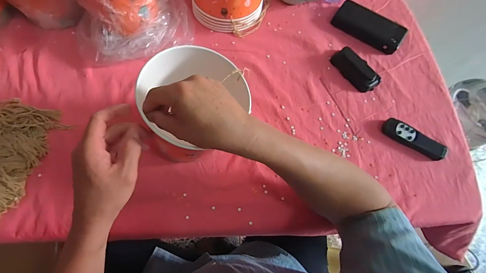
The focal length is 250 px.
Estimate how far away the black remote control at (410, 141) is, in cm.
47.5
